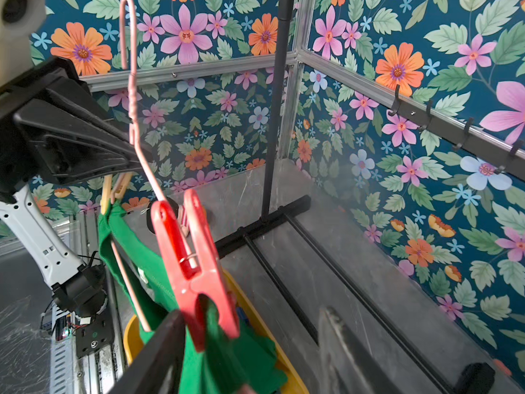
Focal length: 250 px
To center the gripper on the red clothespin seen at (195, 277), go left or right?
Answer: left
